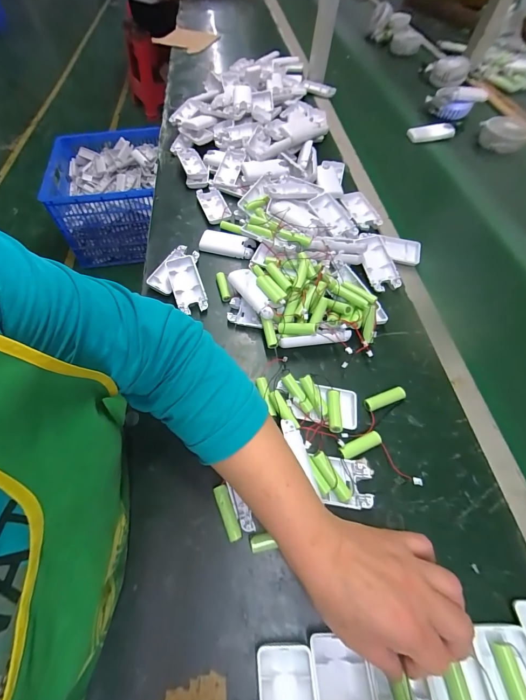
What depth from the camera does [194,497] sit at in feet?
1.193

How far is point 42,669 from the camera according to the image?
0.657 ft

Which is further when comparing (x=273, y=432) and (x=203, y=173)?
(x=203, y=173)

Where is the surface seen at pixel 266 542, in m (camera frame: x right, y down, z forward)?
(-0.005, 0.181, 0.342)

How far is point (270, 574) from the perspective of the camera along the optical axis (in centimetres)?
34.3

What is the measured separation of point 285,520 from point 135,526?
165 mm

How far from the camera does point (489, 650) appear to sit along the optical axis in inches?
13.21

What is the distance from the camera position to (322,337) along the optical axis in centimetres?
41.6

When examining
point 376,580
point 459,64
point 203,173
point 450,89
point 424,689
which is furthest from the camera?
point 459,64

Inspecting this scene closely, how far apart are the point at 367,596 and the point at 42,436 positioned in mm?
262

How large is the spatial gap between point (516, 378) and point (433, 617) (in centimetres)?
37.3

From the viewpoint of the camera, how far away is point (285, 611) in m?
0.334

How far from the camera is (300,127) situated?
609 mm

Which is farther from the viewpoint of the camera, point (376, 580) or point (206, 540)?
point (206, 540)

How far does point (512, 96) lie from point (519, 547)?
997 millimetres

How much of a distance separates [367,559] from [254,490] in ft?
0.326

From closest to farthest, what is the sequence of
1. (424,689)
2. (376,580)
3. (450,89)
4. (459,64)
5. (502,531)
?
1. (376,580)
2. (424,689)
3. (502,531)
4. (450,89)
5. (459,64)

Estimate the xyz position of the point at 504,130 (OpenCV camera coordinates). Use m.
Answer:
(0.498, -0.476, 0.662)

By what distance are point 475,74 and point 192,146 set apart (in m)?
0.845

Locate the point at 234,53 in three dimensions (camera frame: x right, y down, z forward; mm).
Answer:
(-103, -1024, 909)

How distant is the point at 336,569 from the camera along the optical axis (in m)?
0.285

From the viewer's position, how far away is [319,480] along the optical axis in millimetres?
366

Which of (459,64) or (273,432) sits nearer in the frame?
(273,432)
